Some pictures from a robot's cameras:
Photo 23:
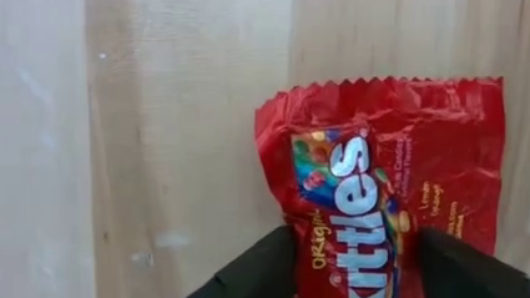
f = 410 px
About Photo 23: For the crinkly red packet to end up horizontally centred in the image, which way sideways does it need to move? left
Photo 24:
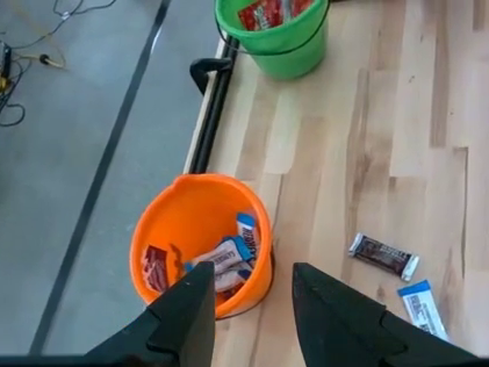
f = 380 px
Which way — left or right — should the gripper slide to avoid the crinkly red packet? right
